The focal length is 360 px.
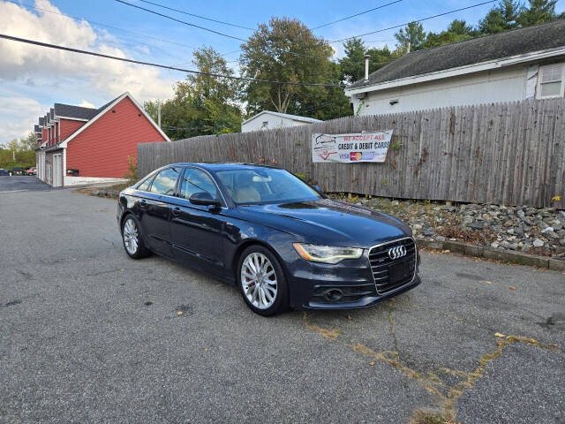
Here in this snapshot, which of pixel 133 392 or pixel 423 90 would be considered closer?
pixel 133 392

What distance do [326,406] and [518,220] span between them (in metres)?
5.90

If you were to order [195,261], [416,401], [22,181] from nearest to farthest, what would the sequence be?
[416,401] < [195,261] < [22,181]

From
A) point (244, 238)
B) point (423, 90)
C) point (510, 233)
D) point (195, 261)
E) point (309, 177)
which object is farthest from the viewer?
point (423, 90)

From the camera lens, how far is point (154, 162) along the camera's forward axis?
59.9ft

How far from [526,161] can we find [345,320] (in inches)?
219

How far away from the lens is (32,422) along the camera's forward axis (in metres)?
1.98

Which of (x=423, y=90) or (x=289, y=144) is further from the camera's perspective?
(x=423, y=90)

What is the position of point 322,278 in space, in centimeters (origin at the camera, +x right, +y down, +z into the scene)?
(34, 56, 299)

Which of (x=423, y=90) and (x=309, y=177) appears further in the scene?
(x=423, y=90)

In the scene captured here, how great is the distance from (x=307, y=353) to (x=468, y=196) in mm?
6096

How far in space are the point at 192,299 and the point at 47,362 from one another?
4.83 feet

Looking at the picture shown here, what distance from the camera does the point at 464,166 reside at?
7414 millimetres

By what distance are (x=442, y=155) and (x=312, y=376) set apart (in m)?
6.66

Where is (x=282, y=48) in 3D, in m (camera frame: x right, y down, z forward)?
(0.05, -17.66, 38.34)

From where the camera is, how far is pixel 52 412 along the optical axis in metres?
2.07

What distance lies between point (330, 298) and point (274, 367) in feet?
2.54

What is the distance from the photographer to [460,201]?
7.57m

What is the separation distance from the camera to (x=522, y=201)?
6719mm

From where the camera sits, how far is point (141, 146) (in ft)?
63.6

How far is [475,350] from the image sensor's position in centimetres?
280

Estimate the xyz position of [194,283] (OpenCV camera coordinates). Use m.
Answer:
(-1.07, 0.88, 4.34)

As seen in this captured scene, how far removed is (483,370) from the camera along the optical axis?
2.53 metres
